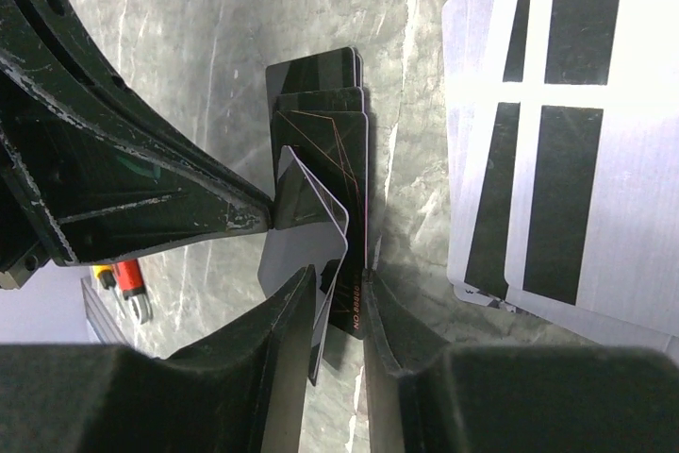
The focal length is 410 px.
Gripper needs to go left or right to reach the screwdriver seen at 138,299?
left
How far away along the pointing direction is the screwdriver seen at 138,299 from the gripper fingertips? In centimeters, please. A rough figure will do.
~10 cm
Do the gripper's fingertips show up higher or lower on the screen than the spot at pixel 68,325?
higher
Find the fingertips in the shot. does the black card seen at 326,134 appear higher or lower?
higher
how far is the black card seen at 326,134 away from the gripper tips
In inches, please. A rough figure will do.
~2 in
